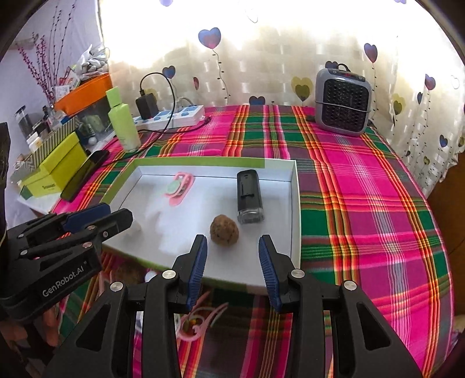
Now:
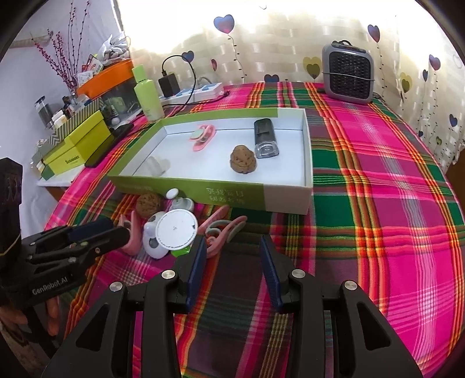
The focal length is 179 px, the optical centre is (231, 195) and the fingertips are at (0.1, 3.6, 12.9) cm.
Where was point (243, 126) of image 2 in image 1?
[225, 175]
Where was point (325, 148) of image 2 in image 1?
[315, 207]
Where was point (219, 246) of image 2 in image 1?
[203, 332]
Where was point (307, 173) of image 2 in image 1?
[295, 246]
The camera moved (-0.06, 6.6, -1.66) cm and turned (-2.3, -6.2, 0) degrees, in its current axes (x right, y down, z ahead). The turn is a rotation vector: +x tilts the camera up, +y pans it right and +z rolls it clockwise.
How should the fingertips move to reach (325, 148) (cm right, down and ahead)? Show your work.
Match in image 1: (315, 207)
Lens distortion: too large to triangulate
Depth by eye ~ 20.0 cm
Right of the camera ~ 12.0 cm
Down from the camera ~ -6.0 cm
Offset = (right, down, depth) - fingertips = (12.0, -6.0, 20.0) - (0.1, 3.6, 12.9) = (11.9, -9.6, 7.1) cm
Is that point where the fingertips would close? no
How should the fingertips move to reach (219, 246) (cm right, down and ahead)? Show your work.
Match in image 1: (203, 332)
Lens distortion: too large to triangulate
Depth by eye ~ 13.5 cm
Right of the camera ~ -0.9 cm
Down from the camera ~ 4.0 cm
Offset = (right, down, depth) - fingertips = (-0.9, 4.0, 13.5) - (0.1, 3.6, 12.9) = (-1.0, 0.4, 0.6) cm
Is that point where the fingertips would close? yes
